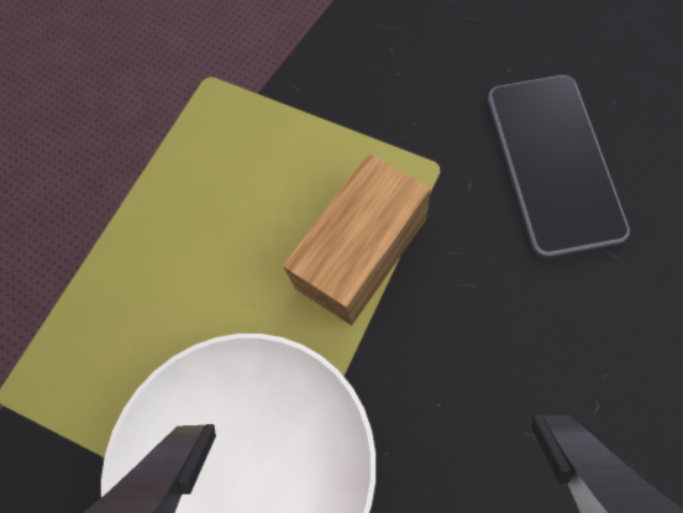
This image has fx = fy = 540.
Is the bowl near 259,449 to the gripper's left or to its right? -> Left!
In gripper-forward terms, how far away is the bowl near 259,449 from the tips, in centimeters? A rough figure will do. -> Looks like 19 cm.
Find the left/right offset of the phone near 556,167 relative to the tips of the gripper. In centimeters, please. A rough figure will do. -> That's 14 cm right.
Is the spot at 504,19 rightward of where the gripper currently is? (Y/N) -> Y.
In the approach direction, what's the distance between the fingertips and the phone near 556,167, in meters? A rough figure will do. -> Approximately 0.30 m.
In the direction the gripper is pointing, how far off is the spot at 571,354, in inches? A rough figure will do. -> About 9 in.
